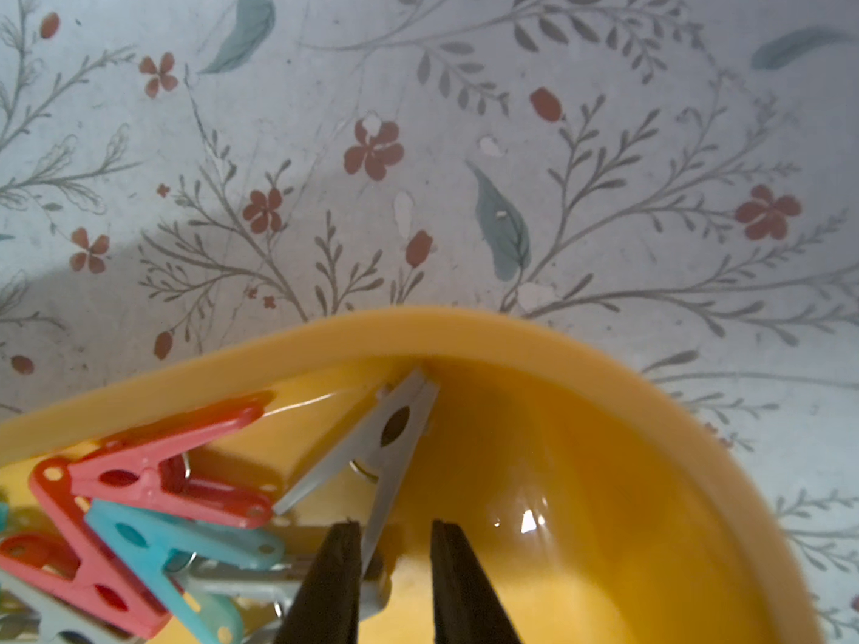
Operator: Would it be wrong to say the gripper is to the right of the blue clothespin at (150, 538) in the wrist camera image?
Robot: no
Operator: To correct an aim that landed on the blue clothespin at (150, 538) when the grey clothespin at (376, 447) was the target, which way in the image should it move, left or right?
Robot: right
